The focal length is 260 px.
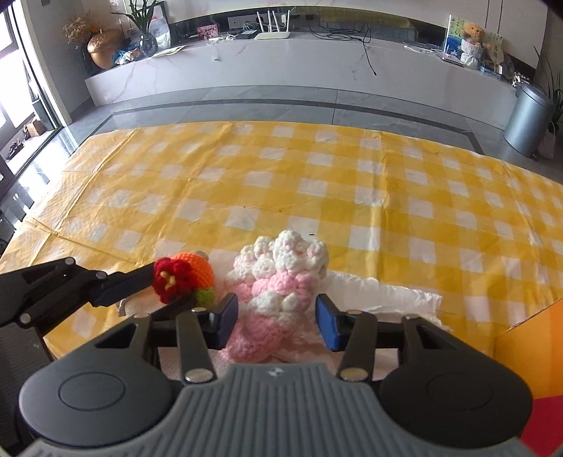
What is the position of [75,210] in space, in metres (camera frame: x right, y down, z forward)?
(-0.309, -0.040, 0.313)

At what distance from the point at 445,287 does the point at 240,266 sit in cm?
18.5

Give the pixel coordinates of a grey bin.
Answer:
(527,120)

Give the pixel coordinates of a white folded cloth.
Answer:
(383, 295)

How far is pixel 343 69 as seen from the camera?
3.895ft

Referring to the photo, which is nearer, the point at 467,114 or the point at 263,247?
the point at 263,247

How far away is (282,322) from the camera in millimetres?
137

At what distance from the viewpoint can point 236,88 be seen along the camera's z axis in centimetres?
140.5

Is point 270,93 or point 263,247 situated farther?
point 270,93

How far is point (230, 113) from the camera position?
1.224 metres

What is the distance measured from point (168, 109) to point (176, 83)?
27.7cm

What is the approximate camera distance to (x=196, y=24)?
4.275 ft

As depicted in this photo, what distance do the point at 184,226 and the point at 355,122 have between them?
1068 mm

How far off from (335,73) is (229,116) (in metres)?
0.629

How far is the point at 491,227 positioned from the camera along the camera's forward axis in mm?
237

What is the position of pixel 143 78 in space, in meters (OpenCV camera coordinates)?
(-0.973, -1.140, 1.456)

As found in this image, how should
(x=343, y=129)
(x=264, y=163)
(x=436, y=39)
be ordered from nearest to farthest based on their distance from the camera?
(x=264, y=163) → (x=343, y=129) → (x=436, y=39)

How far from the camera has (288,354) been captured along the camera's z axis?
0.142 meters

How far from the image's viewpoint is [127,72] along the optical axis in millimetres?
1419
